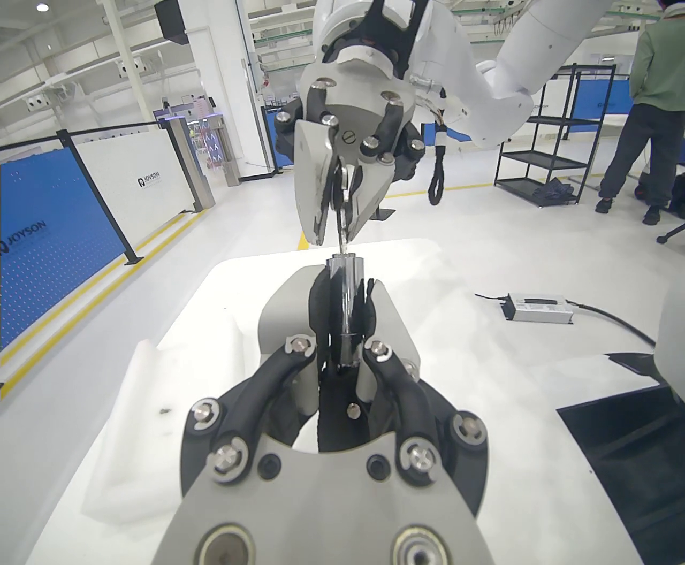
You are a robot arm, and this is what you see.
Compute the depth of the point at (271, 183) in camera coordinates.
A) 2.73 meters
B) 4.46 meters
B)
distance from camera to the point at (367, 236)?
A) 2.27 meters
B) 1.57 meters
A)
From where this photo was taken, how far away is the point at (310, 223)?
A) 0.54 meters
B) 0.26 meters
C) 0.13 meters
C)
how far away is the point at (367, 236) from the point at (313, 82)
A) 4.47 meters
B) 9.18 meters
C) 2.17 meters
C)
